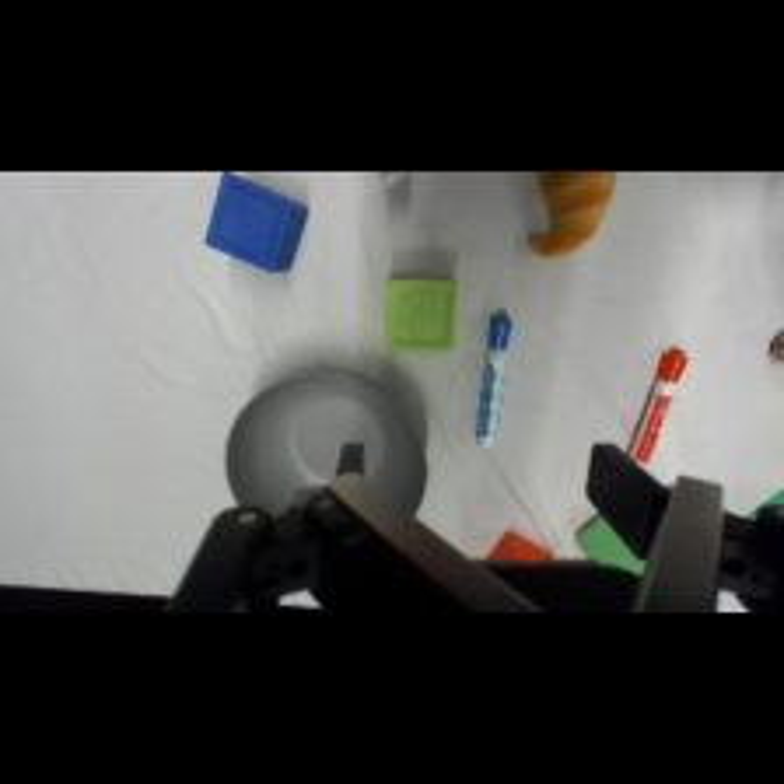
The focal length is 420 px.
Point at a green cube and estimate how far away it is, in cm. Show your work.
Location: (421, 313)
Opposite edges: (386, 316), (456, 316)
Apparent span = 456 - 386 = 70 px
True span ≈ 5.5 cm
Distance from the camera = focal length × true span / apparent span = 420 × 5.5 / 70 = 33.0 cm
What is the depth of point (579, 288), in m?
0.366
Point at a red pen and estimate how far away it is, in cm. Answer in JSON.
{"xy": [673, 362], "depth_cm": 36.5}
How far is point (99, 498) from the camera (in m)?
0.453
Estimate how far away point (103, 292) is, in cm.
38.8
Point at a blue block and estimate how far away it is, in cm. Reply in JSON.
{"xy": [253, 225], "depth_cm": 32.1}
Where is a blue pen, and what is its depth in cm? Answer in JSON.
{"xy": [491, 400], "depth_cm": 38.5}
